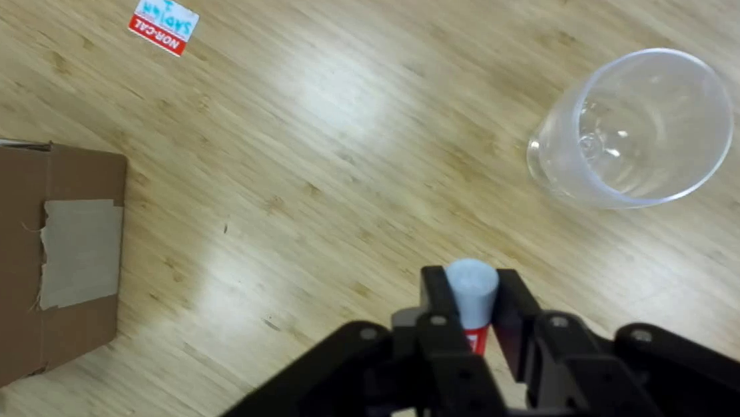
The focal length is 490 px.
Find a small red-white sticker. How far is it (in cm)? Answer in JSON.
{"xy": [164, 22], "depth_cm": 39.9}
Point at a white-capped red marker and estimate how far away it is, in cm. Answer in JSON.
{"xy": [472, 275], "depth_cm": 15.7}
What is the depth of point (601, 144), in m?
0.381
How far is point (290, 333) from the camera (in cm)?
41.5
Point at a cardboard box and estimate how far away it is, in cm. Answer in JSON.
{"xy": [40, 189], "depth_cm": 31.4}
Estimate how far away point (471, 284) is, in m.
0.154
